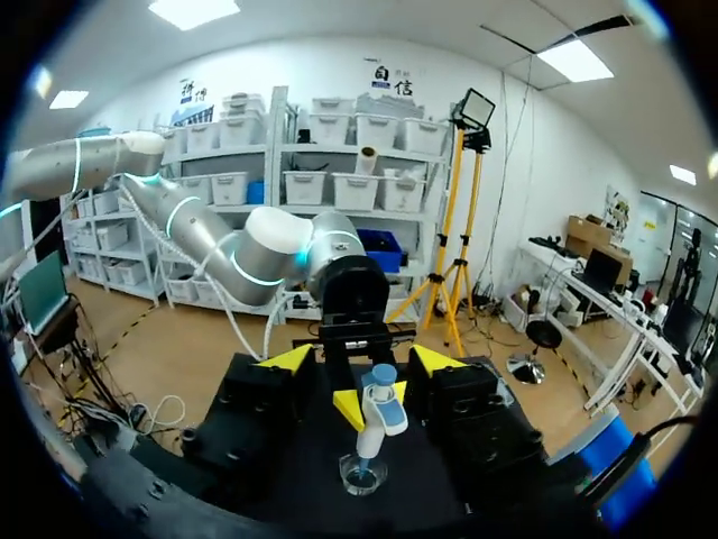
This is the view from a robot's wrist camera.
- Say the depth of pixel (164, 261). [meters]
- 1.560m
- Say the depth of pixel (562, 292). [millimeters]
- 1995mm
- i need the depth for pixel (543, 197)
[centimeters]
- 206.2cm
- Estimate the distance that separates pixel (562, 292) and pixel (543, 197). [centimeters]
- 112.1cm
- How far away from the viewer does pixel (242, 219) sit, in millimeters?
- 1929mm
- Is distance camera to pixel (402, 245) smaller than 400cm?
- yes
